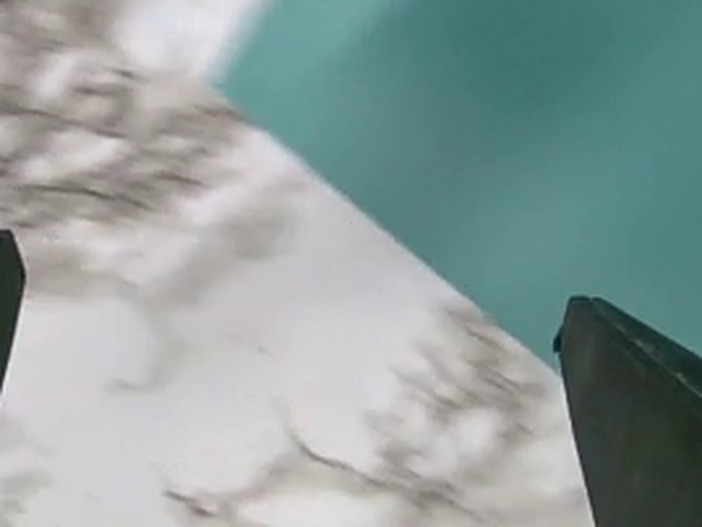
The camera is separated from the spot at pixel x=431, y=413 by 0.275 meters.
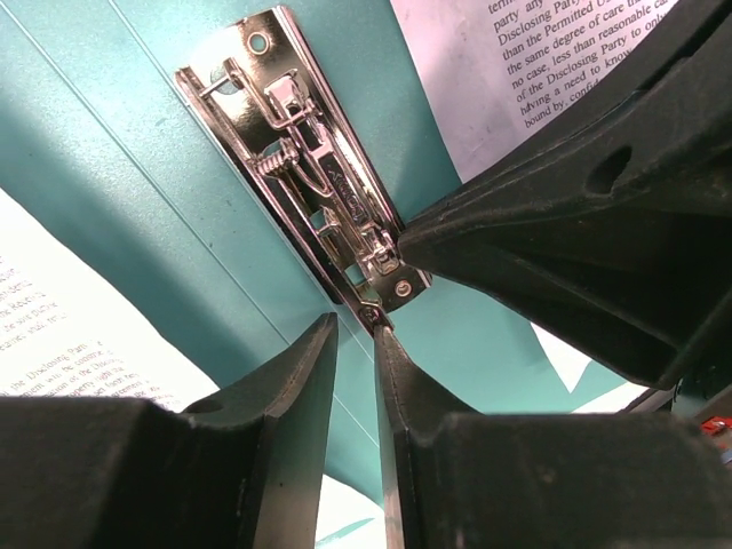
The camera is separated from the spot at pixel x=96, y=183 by 0.123 meters.
